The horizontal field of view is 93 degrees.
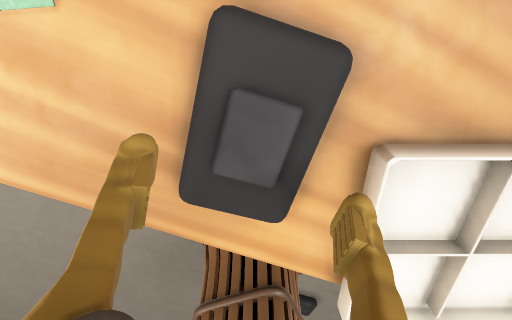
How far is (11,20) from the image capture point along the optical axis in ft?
0.51

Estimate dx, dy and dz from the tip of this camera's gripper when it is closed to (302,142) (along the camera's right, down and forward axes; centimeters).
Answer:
(3.3, -2.6, 2.7)

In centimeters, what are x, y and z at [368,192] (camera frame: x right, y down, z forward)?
(9.1, 2.6, 19.8)

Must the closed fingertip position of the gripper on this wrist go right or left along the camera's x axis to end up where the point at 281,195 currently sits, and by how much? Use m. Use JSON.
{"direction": "right", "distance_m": 0.021}

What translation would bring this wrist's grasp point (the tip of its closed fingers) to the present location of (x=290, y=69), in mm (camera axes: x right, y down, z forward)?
(23, -67, 7)

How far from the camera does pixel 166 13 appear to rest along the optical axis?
0.15 meters

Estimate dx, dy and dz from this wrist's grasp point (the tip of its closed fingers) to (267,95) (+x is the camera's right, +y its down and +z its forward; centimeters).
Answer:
(1.0, -5.3, 1.4)

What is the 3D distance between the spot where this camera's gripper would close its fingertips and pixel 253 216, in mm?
63

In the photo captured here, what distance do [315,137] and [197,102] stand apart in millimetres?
80

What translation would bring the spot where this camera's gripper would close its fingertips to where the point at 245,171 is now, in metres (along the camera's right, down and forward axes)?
(-0.004, -0.007, 0.028)

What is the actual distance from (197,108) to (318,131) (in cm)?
7.9

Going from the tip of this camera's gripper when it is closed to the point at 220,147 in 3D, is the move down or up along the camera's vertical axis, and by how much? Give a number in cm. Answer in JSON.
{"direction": "up", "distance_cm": 2.2}

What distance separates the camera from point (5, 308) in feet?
4.65

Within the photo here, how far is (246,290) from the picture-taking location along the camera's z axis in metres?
0.60

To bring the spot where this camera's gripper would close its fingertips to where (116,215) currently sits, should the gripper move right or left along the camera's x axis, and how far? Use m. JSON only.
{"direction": "left", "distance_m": 0.042}

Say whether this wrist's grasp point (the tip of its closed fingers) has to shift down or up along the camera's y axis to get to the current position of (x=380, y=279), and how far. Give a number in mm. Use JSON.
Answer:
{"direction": "down", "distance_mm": 29}

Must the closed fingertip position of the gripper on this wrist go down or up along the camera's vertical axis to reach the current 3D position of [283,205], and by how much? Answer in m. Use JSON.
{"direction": "down", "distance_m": 0.020}

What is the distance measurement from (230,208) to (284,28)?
126 millimetres

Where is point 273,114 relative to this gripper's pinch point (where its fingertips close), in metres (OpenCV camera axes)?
(0.013, -0.041, 0.011)

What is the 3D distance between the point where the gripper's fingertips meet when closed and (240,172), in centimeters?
3.0
